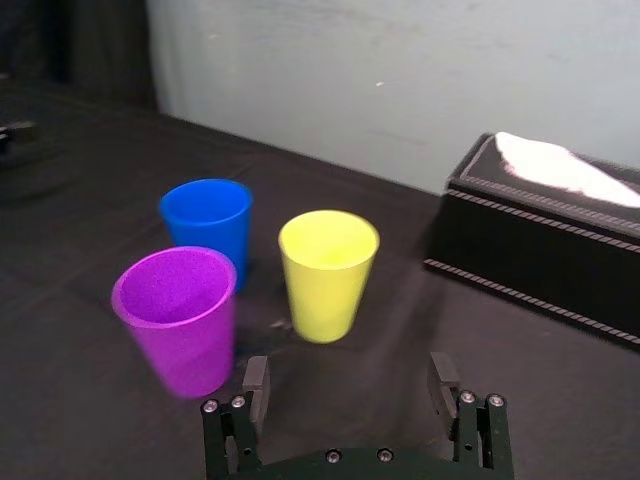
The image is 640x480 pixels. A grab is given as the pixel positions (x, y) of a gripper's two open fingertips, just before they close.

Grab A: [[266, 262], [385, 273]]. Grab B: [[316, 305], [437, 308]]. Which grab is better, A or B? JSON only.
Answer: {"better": "A", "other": "finger_hits_object"}

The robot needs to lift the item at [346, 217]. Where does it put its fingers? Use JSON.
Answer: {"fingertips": [[265, 266], [385, 276]]}

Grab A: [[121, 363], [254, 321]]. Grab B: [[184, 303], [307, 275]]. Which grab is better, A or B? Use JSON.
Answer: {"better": "A", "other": "slips"}

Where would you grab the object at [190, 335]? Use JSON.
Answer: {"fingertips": [[106, 338], [254, 300]]}

